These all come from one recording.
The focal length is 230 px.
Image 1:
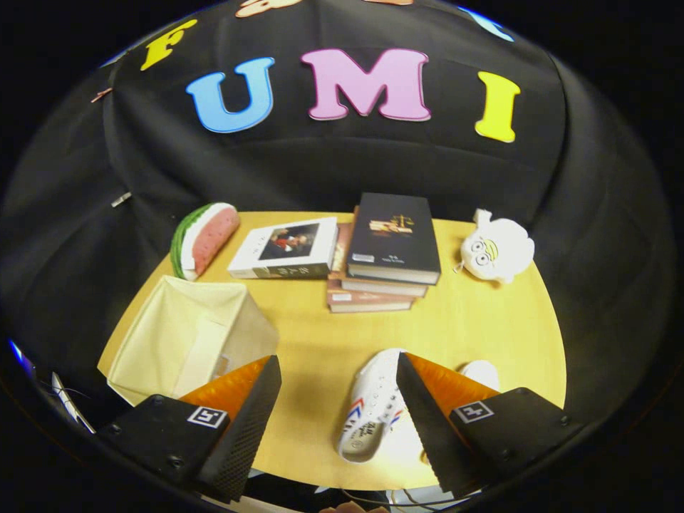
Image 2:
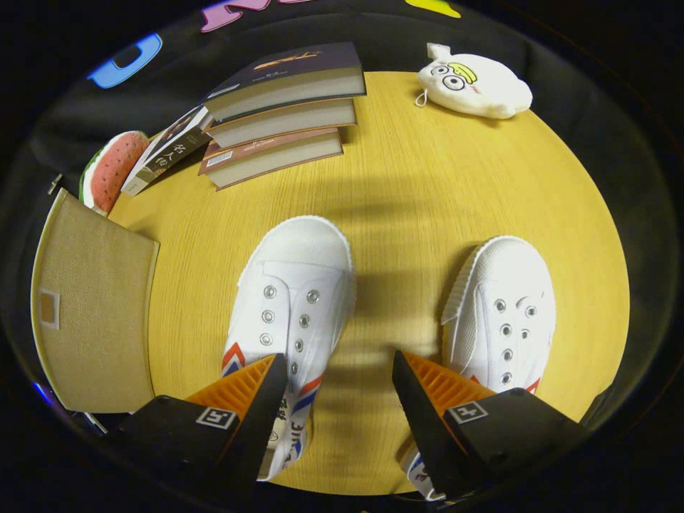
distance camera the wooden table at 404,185 It's roughly 0.224 m from the lens.
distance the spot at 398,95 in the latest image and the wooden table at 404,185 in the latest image My estimate is 0.261 m.
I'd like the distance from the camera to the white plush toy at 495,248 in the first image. 0.460 m.
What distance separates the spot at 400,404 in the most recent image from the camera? About 0.149 m.
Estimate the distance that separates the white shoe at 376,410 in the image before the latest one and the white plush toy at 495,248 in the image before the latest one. Straight line: 0.460 m.
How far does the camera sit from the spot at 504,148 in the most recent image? 0.226 m or so.
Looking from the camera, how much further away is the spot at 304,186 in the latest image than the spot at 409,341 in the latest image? The gap is 0.076 m.
